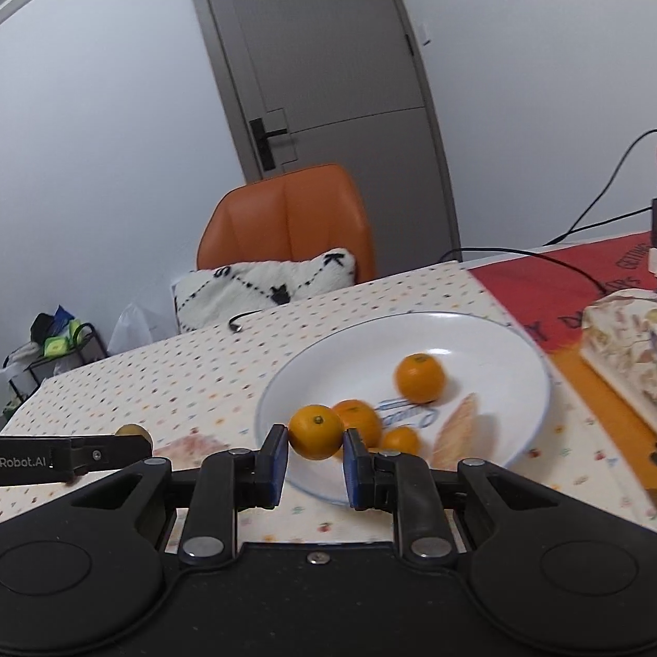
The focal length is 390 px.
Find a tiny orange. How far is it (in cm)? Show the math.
Location: (418, 377)
Edge pixels: (402, 360), (439, 397)
Apparent size = √((439 − 402)² + (397 − 360)²) = 52 px
Physical size ≈ 3.9 cm
Depth = focal length × physical size ÷ apparent size = 390 × 3.9 ÷ 52 = 29.2 cm
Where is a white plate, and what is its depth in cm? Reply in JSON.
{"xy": [488, 361], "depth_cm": 28.5}
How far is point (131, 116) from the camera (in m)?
1.392
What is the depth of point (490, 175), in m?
1.217
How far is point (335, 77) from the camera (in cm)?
139.5
